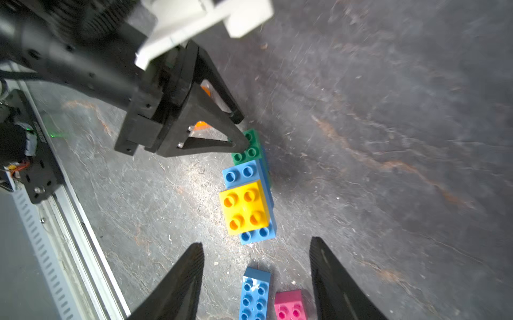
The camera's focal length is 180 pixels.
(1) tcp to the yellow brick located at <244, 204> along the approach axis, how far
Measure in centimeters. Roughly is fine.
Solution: About 5 centimeters.
